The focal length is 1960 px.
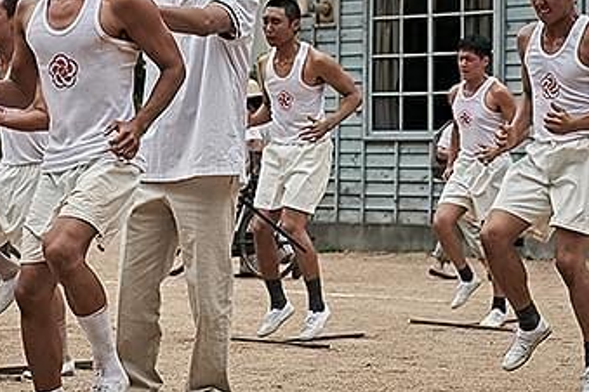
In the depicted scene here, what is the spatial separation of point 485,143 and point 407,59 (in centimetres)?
832

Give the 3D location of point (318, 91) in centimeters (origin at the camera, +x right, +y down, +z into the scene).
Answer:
(16, -70, 1293)

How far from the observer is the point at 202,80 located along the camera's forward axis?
8.14 metres

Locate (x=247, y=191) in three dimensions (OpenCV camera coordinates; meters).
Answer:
(-0.45, -0.04, 18.92)

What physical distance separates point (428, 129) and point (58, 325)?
1474 centimetres

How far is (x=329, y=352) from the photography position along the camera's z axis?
11.5 metres

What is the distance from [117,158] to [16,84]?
0.74 m

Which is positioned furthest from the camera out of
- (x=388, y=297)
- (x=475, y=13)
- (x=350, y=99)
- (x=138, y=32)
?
(x=475, y=13)

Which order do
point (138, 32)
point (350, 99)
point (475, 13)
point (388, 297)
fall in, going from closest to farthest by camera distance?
point (138, 32) < point (350, 99) < point (388, 297) < point (475, 13)

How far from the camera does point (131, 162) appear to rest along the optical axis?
24.4 feet

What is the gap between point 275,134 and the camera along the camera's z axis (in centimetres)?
1316

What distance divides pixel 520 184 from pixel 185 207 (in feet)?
6.66

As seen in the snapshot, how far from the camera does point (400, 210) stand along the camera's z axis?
2271 cm

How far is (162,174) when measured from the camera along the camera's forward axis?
8.12 meters

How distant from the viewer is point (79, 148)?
741cm

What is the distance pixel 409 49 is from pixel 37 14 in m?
15.3

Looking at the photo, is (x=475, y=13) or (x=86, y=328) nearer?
(x=86, y=328)

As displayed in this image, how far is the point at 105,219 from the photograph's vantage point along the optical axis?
731 cm

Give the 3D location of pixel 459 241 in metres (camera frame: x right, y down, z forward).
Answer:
(1.22, 0.34, 14.49)

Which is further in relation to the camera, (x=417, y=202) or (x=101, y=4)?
(x=417, y=202)

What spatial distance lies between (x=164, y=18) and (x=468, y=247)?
11.2m

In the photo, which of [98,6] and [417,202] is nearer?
[98,6]

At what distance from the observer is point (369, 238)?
2296 centimetres
